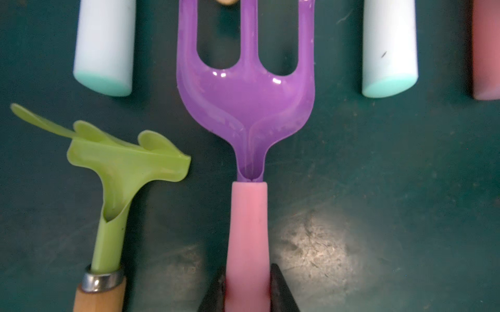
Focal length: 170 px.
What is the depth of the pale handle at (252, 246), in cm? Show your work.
Real size ≈ 1.8 cm
Endpoints: (228, 246), (268, 246)
Size in pixels = 268 - 228 = 40 px
Depth = focal length × real size / size in pixels = 170 × 1.8 / 40 = 7.7 cm
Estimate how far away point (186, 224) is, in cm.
11.1
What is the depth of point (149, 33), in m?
0.110
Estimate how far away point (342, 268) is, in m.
0.115
